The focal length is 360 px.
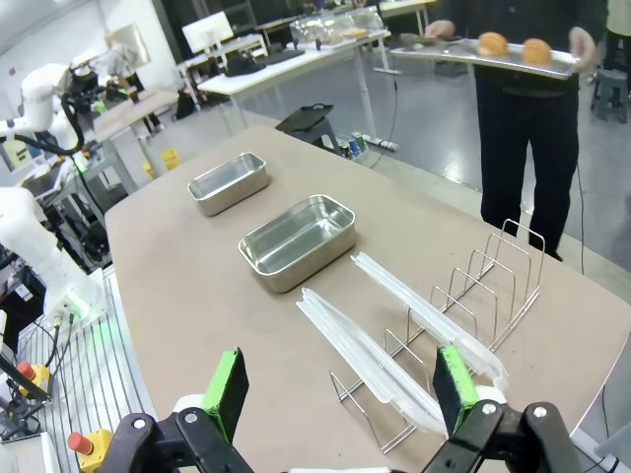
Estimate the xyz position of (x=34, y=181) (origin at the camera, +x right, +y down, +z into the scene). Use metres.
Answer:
(-2.299, -0.554, 2.341)

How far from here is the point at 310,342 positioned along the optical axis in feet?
1.600

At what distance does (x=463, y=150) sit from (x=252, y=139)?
1681 mm

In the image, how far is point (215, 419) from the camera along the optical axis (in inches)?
3.95

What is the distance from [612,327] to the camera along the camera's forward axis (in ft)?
1.033

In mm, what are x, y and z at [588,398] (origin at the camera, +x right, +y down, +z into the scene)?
(299, 162, 277)

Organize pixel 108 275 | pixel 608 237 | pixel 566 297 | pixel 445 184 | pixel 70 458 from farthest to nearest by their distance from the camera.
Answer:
pixel 445 184 > pixel 608 237 > pixel 108 275 > pixel 70 458 > pixel 566 297

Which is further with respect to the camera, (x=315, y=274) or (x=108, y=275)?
(x=108, y=275)

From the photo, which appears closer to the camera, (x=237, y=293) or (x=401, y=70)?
(x=237, y=293)

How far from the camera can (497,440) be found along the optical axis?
81 mm

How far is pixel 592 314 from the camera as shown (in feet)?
1.121

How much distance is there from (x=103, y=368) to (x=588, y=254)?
6.333ft

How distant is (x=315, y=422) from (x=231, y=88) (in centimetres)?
166.0

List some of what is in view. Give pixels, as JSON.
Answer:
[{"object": "wire rack", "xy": [490, 268]}]

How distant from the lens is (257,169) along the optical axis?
809 mm

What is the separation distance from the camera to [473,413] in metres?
0.085

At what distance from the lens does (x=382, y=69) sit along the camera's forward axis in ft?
13.196

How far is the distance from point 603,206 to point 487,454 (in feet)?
6.864
